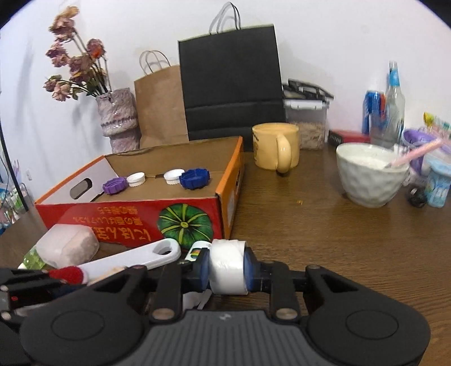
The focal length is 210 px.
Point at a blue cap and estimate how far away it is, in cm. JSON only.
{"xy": [193, 178], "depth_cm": 35.9}
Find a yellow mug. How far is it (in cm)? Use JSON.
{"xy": [276, 141], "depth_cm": 36.7}
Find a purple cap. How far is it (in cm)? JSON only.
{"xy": [116, 184], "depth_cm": 38.7}
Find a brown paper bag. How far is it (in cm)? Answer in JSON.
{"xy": [160, 108], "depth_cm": 56.7}
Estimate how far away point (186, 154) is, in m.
0.41
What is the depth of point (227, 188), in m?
0.22
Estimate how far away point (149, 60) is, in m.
0.55
